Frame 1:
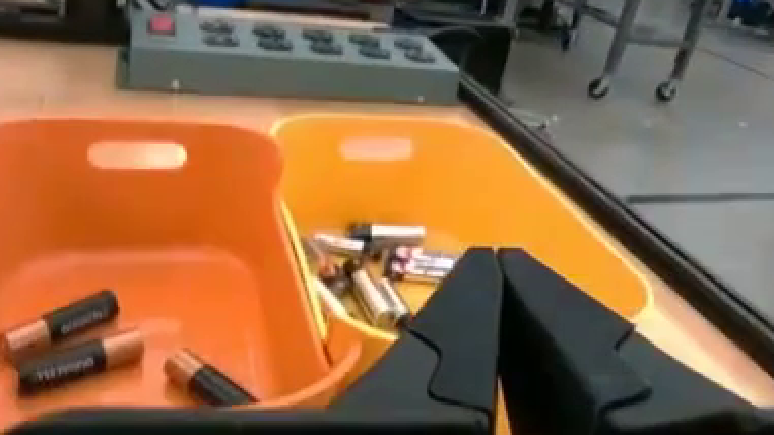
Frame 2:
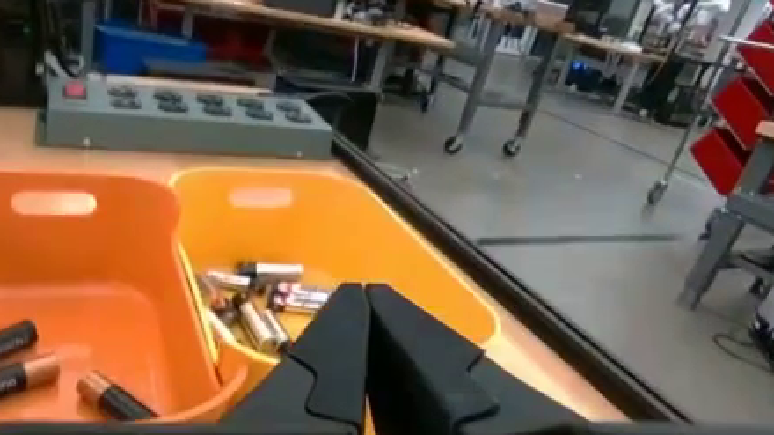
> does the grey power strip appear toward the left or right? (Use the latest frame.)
Left.
